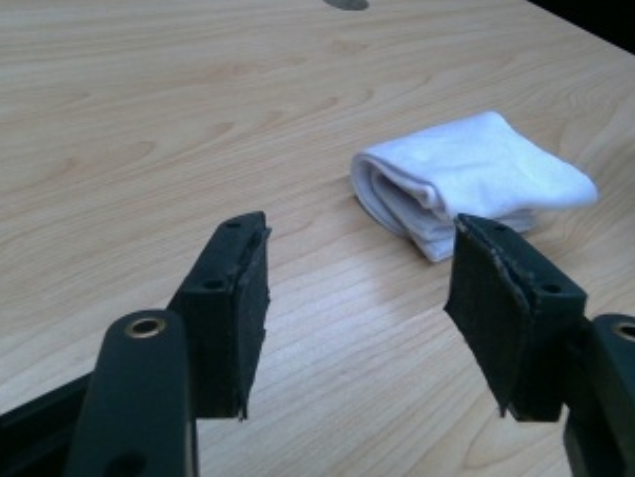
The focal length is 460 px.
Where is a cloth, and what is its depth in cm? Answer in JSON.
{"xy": [471, 178], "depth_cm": 21.1}
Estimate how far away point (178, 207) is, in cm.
23.2
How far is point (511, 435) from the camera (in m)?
0.178
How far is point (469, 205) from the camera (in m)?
0.206
